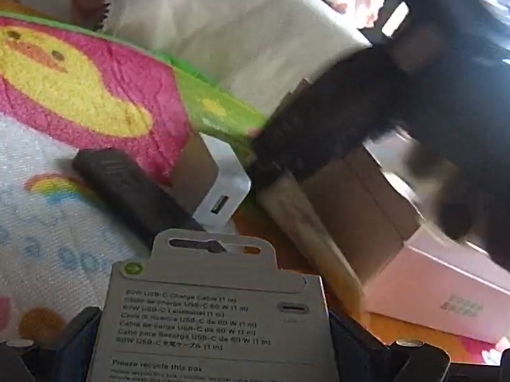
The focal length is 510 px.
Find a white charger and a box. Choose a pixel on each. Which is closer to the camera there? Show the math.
White charger: at (211, 184), depth: about 24.6 cm
Box: at (416, 276), depth: about 28.1 cm
Compare the depths: 24.6 < 28.1
Answer: white charger
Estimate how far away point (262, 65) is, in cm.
51.6
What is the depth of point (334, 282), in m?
0.281
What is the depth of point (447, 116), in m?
0.184
